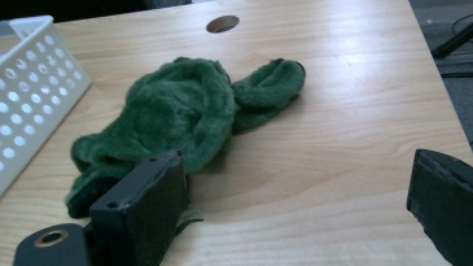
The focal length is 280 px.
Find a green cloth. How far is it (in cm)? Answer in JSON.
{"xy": [175, 116], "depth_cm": 21.8}
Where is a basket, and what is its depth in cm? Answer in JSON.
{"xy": [33, 77], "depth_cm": 28.6}
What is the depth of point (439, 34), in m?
1.313
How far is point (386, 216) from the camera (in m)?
0.189
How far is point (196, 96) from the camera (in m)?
0.231
